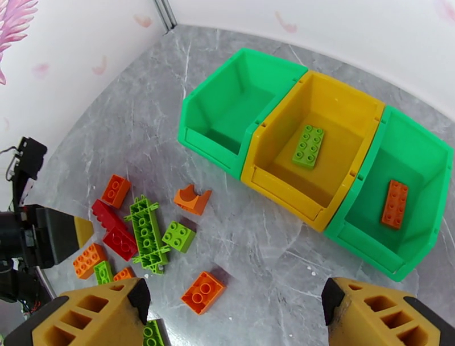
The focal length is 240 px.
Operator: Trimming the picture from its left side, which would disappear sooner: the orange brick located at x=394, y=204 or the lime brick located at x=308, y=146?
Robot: The lime brick
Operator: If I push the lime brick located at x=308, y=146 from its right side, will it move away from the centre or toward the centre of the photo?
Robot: Toward the centre
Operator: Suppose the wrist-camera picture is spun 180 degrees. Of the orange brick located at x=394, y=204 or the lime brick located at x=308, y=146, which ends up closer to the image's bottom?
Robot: The lime brick
